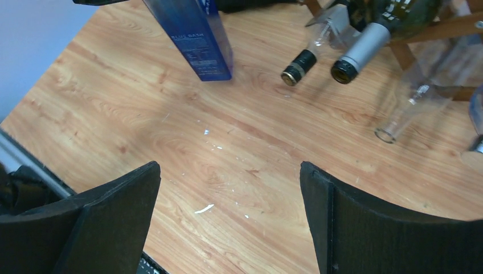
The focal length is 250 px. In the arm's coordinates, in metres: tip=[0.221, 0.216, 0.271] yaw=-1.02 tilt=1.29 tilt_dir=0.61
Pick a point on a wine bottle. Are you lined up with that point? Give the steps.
Wine bottle: at (400, 17)
Where the gripper would land if it went straight down: (271, 213)
Gap right in the picture ≈ 0.167 m
Gap up in the picture ≈ 0.182 m
Picture right, in the arm's axes = (cos(yaw), sin(yaw)) = (cos(-1.02), sin(-1.02)) = (0.523, -0.852)
Picture up, in the arm's axes = (-sin(yaw), cos(yaw)) = (0.852, 0.523)
Move = gap right * picture right + gap up * picture up = 0.167 * (0.523, -0.852) + 0.182 * (0.852, 0.523) = (0.242, -0.047) m
Target = tip + move = (0.221, 0.216) + (0.242, -0.047) = (0.463, 0.169) m
Distance to move = sqrt(0.242^2 + (-0.047)^2) = 0.247 m
Lined up (within 0.02 m)? 0.247 >= 0.02, so no
